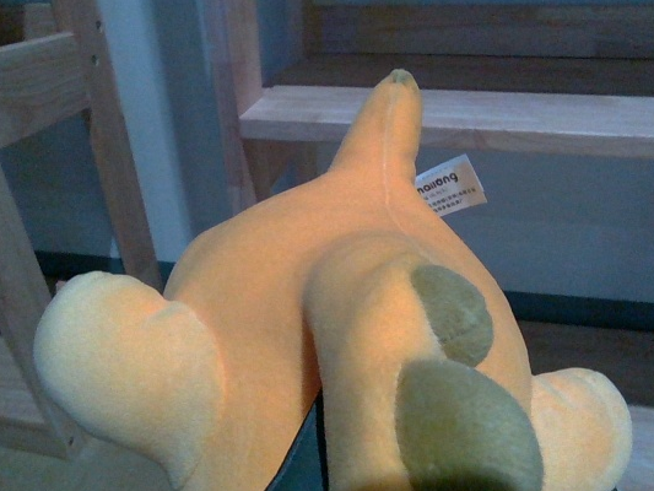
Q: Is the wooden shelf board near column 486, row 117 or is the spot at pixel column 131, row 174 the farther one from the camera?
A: spot at pixel column 131, row 174
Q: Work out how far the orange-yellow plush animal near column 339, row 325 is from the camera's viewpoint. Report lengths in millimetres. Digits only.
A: 74
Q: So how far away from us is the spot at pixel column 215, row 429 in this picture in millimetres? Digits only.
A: 116
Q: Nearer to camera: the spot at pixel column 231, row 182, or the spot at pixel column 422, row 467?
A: spot at pixel column 422, row 467
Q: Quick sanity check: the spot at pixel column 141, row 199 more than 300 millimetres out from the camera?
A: Yes
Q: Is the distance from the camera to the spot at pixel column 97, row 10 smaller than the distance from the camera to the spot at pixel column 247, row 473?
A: No
